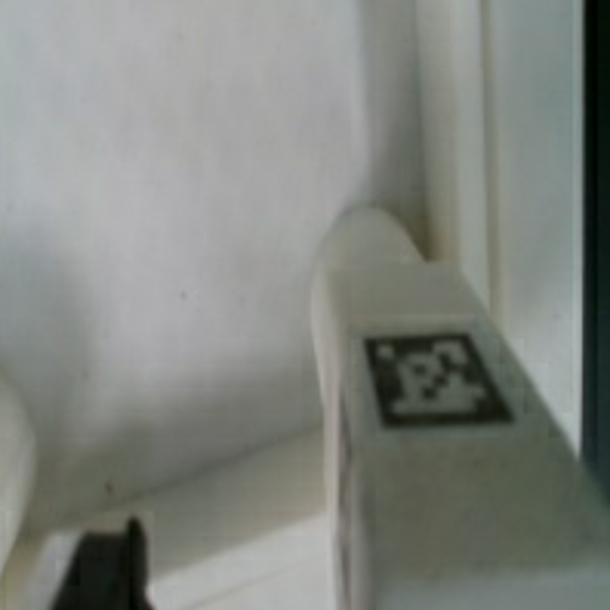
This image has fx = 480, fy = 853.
**Question:** What is the Euclidean distance between the spot at pixel (269, 580) and the spot at pixel (100, 266)? Give it in centimeters. Leave out the unit.
**Answer:** 6.5

**Question:** Determine the distance from the spot at pixel (528, 32) to the spot at pixel (488, 161). Give it in centimeters. Leave out the unit.
**Answer:** 1.7

**Question:** For this image, determine the depth of the spot at pixel (386, 226). Give it in centimeters. Leave out the unit.
**Answer:** 12.9

**Question:** How far away from the viewer does the spot at pixel (100, 266) sit? Give it in centimeters. Leave out the unit.
**Answer:** 13.2

**Question:** What's the z-distance of the spot at pixel (488, 161) from the camera? Give it in centimeters. Leave out the unit.
**Answer:** 10.9

